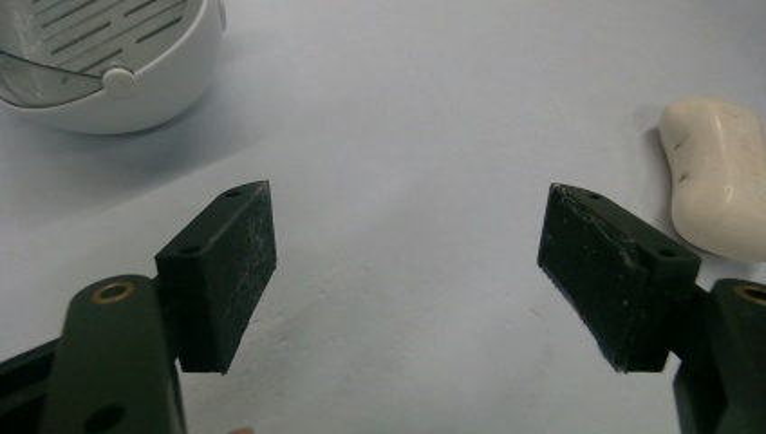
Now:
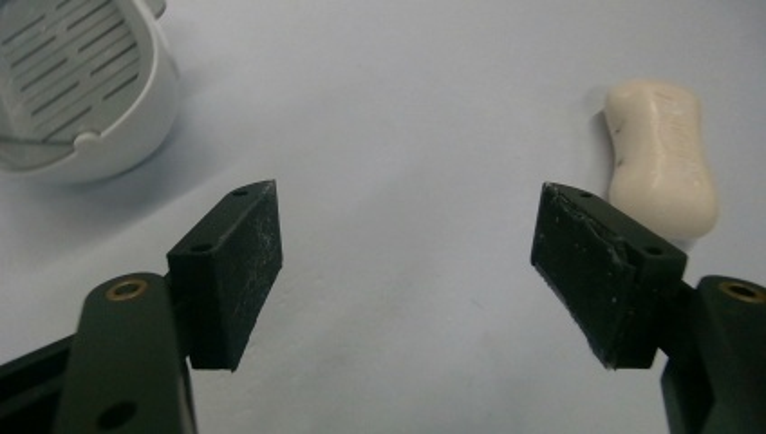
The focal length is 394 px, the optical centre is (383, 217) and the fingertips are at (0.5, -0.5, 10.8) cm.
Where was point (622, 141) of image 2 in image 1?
[685, 156]
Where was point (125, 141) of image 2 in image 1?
[159, 88]
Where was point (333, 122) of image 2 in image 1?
[376, 109]
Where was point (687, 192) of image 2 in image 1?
[761, 210]
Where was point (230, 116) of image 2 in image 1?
[267, 89]
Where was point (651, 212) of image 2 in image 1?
[724, 228]
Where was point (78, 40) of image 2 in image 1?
out of view
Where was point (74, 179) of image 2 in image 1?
[90, 130]
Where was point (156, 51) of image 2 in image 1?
out of view
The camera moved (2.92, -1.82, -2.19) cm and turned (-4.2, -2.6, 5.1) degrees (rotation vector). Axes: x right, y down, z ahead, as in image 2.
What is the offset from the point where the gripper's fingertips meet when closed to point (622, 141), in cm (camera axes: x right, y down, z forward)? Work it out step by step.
Match in image 1: (685, 156)
Lens distortion: small
Without the rotation = (685, 156) rotated by (4.2, 2.6, -5.1) degrees = (712, 94)
Shift in x = 712 − 622 = 90 px
Pixels from centre = 712 − 383 = 329 px
Depth = (focal length × move right − pixels from centre × move ahead) ÷ shift = (394 × 2.92 − 329 × (-2.19)) ÷ 90 = (1150.48 − (-720.51)) ÷ 90 = 1870.99 ÷ 90 = 20.8 cm
Right of the camera ≈ 12.8 cm
Down from the camera ≈ -4.0 cm
From the fingertips = (right, down, depth) − fingertips = (12.8, -4.0, 20.8) − (0.5, -0.5, 10.8) = (12.3, -3.5, 10.0) cm
If I closed now, would that point be between the fingertips? no
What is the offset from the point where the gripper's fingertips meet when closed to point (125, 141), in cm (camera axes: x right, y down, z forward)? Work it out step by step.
Match in image 1: (159, 88)
Lens distortion: small
Without the rotation = (159, 88) rotated by (4.2, 2.6, -5.1) degrees = (165, 79)
Shift in y = 79 − 141 = -62 px
Pixels from centre = 79 − 217 = -138 px
Depth = (focal length × move down − pixels from centre × move ahead) ÷ shift = (394 × (-1.82) − (-138) × (-2.19)) ÷ (-62) = (-717.08 − 302.22) ÷ (-62) = -1019.3 ÷ (-62) = 16.4 cm
Right of the camera = (x − centre x) × depth ÷ focal length = (125 − 383) × 16.4 ÷ 394 = -10.7 cm
Down from the camera = (y − centre y) × depth ÷ focal length = (141 − 217) × 16.4 ÷ 394 = -3.2 cm
From the fingertips = (right, down, depth) − fingertips = (-10.7, -3.2, 16.4) − (0.5, -0.5, 10.8) = (-11.2, -2.7, 5.6) cm
If I closed now, would that point be between the fingertips? no
